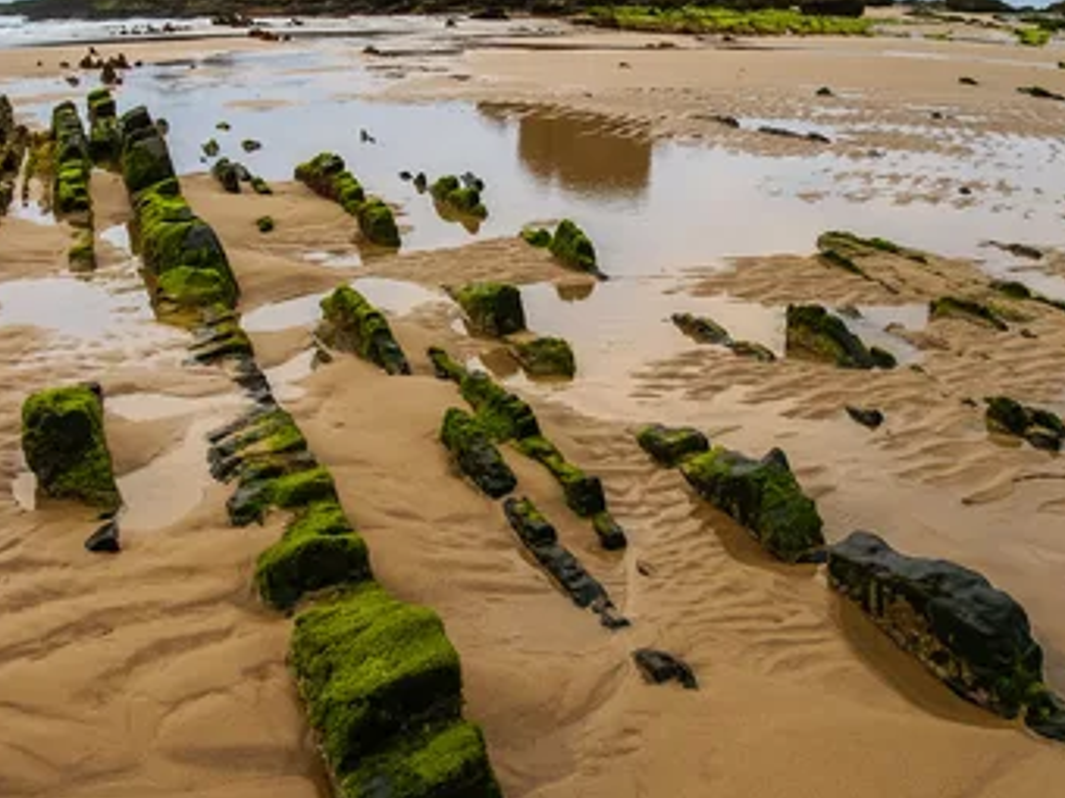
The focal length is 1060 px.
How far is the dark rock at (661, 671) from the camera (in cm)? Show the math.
Edges: (633, 663), (695, 674)
Actual size ≈ 28.0 cm
Size in pixels = sqrt((695 - 633)^2 + (674 - 663)^2) = 63 px
Depth = focal length * actual size / size in pixels = 1060 * 28.0 / 63 = 471.1 cm
